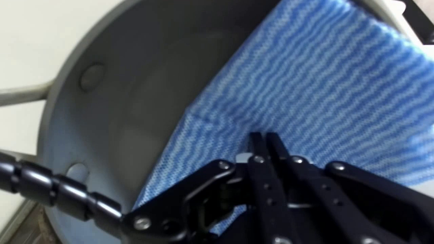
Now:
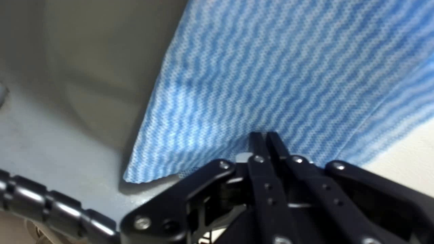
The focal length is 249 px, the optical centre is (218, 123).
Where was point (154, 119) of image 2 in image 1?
hidden
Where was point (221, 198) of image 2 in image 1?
on the gripper
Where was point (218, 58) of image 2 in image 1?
hidden
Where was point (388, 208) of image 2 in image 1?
on the gripper
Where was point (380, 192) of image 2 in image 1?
on the gripper
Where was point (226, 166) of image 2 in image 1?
on the gripper
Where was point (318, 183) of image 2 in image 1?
on the gripper
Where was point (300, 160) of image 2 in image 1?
on the gripper
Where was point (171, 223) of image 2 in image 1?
on the gripper
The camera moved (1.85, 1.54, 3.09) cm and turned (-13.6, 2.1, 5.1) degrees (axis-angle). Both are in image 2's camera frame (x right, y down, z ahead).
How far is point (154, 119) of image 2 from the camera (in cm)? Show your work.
In image 1: hidden, so can't triangulate
Estimated depth ≈ 13.4 cm
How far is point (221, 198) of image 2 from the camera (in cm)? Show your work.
In image 1: it moves with the camera, so can't triangulate
Estimated depth ≈ 12.2 cm
